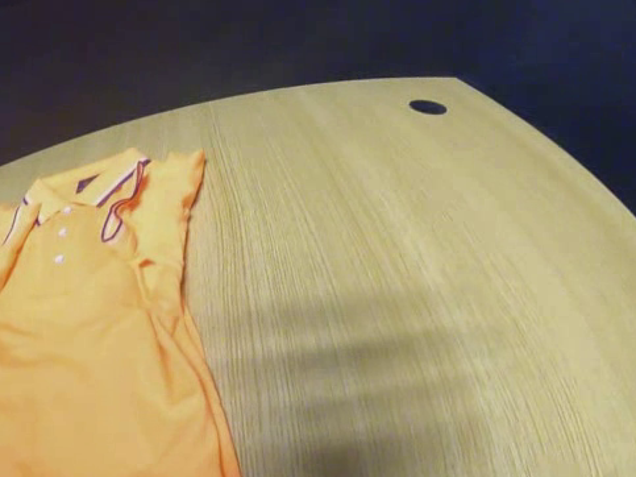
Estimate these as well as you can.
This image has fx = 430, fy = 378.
Prompt: Which is farther from the spot the photo was taken from, the spot at pixel [518, 392] or the spot at pixel [125, 268]? Tell me briefly.
Response: It's the spot at pixel [125, 268].

Prompt: Find the distance between the spot at pixel [115, 96] and the camera. Tell me briefly.
Response: Maybe 60.3 cm.

Prompt: Guess how far the spot at pixel [526, 290] is from the lens. Tell me briefly.
Response: 30.0 cm, roughly.

Prompt: Judging by depth only, is the spot at pixel [112, 303] nearer to the viewer than the spot at pixel [52, 132]? Return a boolean.
Response: true

Prompt: At what distance from the camera does the spot at pixel [200, 331] appear? Tell me briefly.
Response: About 28.4 cm from the camera.

